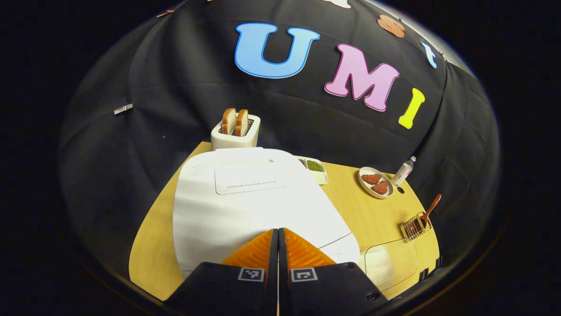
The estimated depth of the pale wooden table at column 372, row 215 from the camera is 43 cm.
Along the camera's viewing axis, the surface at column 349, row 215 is 42 cm out.
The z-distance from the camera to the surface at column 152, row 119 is 50 cm.
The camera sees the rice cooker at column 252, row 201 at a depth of 20 cm.
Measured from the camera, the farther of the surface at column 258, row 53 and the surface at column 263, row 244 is the surface at column 258, row 53.
